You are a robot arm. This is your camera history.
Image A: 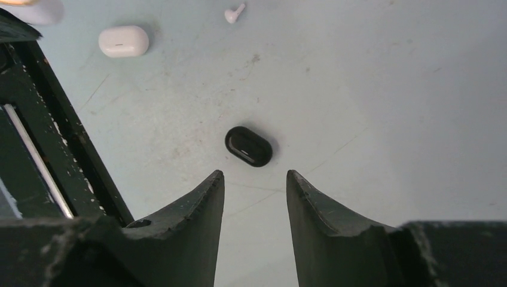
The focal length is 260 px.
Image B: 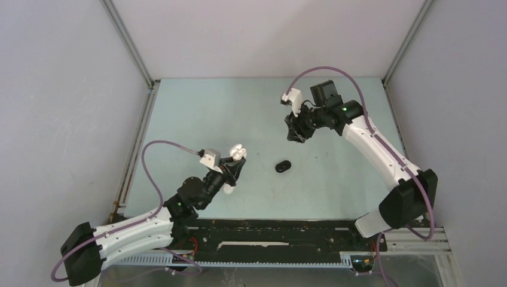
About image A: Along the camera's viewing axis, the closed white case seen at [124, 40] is 33.6 cm out.
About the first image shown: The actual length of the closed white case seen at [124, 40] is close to 6.5 cm.
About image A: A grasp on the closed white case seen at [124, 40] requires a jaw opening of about 4.0 cm.
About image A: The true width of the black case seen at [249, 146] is 3.8 cm.
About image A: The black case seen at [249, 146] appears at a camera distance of 33.2 cm.
